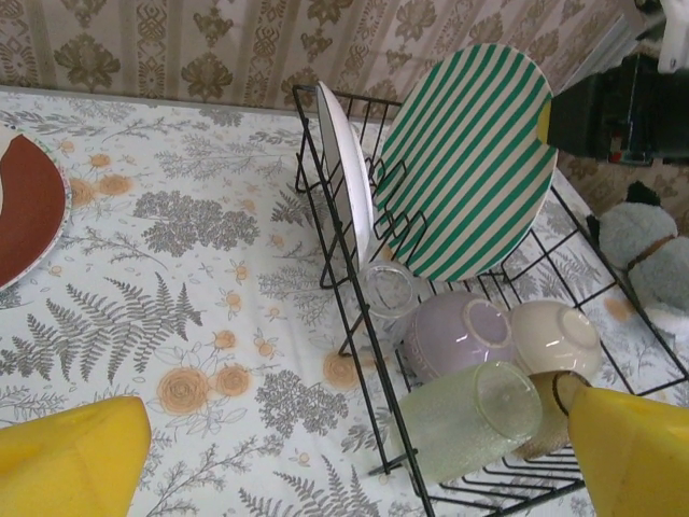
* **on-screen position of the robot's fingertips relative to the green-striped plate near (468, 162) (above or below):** below
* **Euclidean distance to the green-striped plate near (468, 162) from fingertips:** 364 mm
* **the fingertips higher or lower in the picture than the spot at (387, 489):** higher
